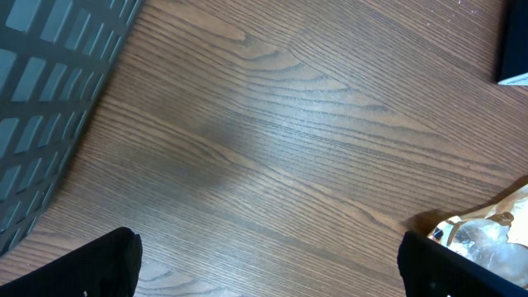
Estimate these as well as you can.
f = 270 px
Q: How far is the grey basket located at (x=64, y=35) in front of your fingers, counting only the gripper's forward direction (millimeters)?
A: 98
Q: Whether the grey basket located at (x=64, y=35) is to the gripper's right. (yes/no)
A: no
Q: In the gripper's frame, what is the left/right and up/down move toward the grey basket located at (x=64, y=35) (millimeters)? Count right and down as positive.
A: [-117, -64]
